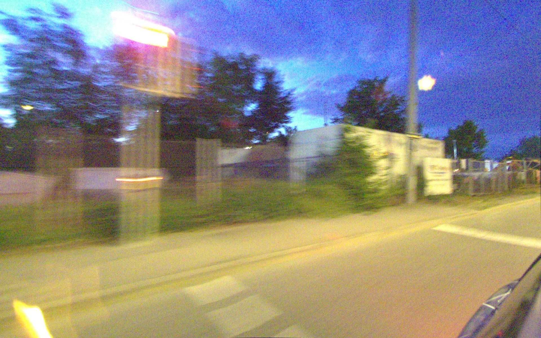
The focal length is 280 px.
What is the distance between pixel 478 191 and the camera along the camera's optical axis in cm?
1447

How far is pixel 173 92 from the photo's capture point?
13.5 feet

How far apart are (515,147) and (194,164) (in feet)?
248

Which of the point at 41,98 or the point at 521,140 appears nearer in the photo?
the point at 41,98

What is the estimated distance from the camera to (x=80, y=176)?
11314mm

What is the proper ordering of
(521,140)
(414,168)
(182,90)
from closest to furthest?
(182,90) → (414,168) → (521,140)

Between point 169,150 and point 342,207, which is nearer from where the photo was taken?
point 342,207

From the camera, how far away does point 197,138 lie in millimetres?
15625

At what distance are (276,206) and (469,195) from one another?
11245mm

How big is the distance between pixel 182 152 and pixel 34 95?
7426 mm

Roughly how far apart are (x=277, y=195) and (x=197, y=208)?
2090mm

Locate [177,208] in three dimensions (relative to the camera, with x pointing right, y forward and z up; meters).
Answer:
(-1.79, 5.62, -0.83)

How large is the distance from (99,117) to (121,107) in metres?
1.80

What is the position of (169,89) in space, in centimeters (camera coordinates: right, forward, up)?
(-142, 410, 108)

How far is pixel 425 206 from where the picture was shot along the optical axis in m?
9.38

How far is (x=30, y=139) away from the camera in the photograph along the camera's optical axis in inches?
467

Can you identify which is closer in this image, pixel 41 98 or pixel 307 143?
pixel 307 143

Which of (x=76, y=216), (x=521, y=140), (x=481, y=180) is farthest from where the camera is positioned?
(x=521, y=140)

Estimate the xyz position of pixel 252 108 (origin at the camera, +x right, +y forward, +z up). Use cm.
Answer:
(-107, 2164, 430)

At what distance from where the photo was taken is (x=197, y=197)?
6.03 metres

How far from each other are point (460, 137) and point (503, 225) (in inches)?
1653

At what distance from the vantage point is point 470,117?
43973 millimetres

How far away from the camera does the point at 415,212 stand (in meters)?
8.36
